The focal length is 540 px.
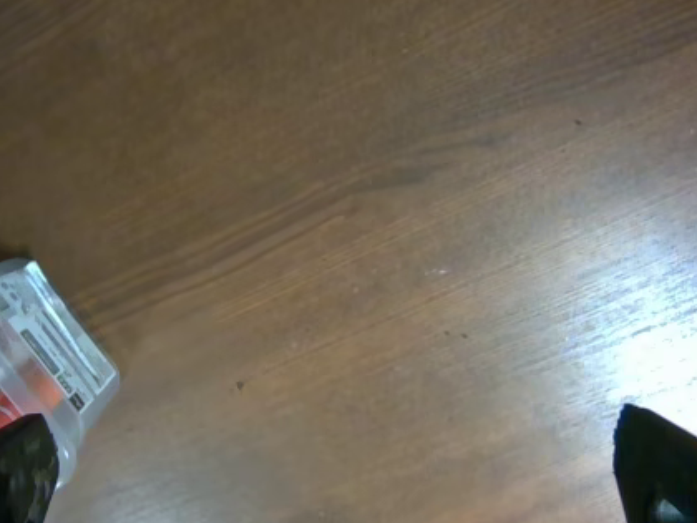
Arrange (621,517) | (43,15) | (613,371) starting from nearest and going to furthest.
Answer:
(621,517), (43,15), (613,371)

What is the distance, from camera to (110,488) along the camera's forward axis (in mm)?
386

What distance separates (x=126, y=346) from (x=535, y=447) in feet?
0.940

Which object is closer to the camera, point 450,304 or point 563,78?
point 563,78

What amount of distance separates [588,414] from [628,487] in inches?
12.26

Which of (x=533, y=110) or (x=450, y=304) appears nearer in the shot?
(x=533, y=110)

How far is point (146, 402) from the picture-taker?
14.52 inches

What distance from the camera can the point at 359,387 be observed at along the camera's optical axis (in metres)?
0.366

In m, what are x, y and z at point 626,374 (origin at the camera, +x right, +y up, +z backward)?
(0.181, -0.073, -0.365)

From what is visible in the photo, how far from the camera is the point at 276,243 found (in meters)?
0.342

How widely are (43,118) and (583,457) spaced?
41.9 cm

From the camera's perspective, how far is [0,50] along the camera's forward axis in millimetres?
312

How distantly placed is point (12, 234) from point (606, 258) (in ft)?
1.254

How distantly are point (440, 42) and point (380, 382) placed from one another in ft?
0.714

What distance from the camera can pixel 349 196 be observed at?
0.335 metres

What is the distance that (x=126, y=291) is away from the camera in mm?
349

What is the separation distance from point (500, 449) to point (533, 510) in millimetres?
55

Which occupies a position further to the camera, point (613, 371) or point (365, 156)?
point (613, 371)

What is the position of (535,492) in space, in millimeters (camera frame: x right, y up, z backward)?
(129, -160, -386)

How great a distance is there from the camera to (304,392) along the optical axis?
36.7cm

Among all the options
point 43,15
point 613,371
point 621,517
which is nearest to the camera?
point 621,517

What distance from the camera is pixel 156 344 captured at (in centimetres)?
35.8

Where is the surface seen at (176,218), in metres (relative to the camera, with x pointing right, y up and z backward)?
(-0.110, 0.028, -0.338)
